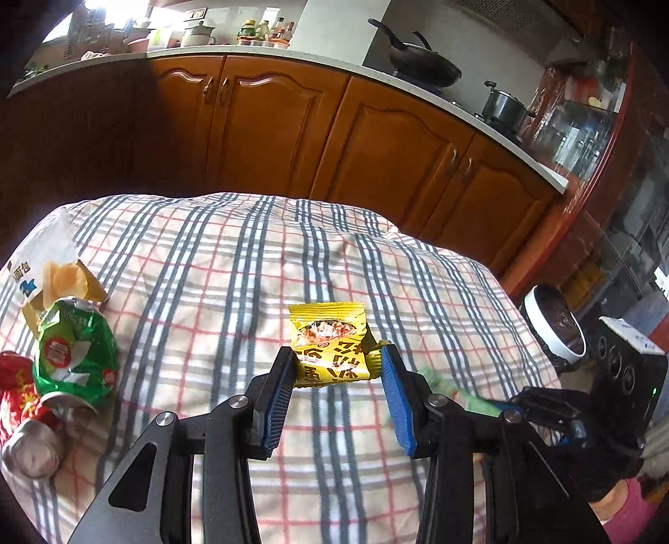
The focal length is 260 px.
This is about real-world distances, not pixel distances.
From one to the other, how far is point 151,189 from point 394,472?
1329mm

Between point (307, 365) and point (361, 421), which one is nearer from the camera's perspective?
point (307, 365)

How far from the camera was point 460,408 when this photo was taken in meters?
0.072

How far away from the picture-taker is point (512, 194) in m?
0.794

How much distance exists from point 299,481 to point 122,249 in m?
0.298

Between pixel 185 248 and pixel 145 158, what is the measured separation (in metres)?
1.028

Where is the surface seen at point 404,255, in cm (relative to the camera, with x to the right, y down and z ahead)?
(9.8, -4.5, 37.8)

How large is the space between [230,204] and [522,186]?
100.3cm

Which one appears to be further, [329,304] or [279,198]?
[279,198]

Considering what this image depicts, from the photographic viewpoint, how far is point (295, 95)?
0.675 metres

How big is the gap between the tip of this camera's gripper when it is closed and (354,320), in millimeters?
22

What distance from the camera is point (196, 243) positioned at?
10.56 inches

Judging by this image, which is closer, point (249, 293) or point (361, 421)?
point (361, 421)

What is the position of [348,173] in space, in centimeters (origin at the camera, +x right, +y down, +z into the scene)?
(3.5, -39.7, 85.3)

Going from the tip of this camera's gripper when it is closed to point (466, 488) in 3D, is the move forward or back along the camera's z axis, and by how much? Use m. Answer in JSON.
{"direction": "back", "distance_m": 0.090}

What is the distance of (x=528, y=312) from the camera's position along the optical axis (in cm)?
41.5

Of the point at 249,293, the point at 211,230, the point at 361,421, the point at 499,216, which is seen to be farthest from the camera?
the point at 499,216

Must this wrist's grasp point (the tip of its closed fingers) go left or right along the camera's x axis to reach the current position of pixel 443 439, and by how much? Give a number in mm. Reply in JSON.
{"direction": "right", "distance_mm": 30}

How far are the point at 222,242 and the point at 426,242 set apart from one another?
882 millimetres

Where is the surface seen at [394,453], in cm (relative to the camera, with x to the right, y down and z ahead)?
(4.6, 13.7, 17.5)

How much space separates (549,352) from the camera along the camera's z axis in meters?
0.360

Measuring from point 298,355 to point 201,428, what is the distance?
0.219ft

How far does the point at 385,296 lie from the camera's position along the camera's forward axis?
1.017 ft

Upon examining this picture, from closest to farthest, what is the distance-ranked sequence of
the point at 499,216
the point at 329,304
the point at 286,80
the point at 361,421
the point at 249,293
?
the point at 329,304
the point at 361,421
the point at 249,293
the point at 286,80
the point at 499,216

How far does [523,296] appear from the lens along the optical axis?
93.3cm

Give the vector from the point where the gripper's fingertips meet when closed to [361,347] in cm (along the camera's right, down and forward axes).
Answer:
(1.2, -0.2, 0.1)

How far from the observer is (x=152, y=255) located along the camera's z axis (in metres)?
0.233
